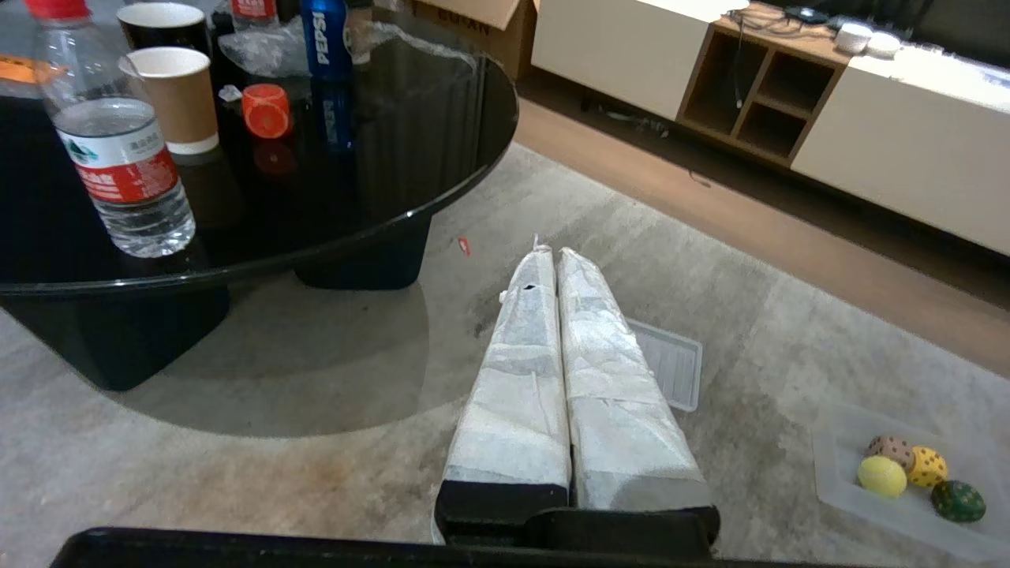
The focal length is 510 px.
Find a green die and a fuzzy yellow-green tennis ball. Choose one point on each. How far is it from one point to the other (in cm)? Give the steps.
Green die: pixel (955, 498), depth ~ 82.3 cm
Fuzzy yellow-green tennis ball: pixel (881, 474), depth ~ 83.0 cm
Difference across the image ~ 12.0 cm
Depth difference = 83.0 - 82.3 = 0.7 cm
Total distance = sqrt(difference across the image**2 + depth difference**2) = sqrt(12.0**2 + 0.7**2) = 12.0 cm
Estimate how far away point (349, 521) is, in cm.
72.5
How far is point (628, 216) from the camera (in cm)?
140.0
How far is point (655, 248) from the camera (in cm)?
130.3
